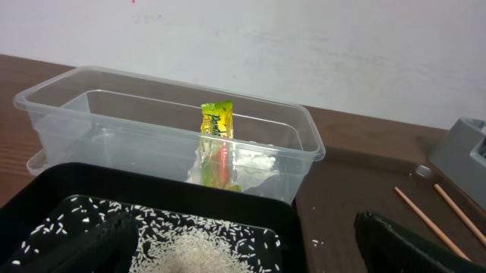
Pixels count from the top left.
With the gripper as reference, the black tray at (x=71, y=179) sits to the left.
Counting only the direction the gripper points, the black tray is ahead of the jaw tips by six inches.
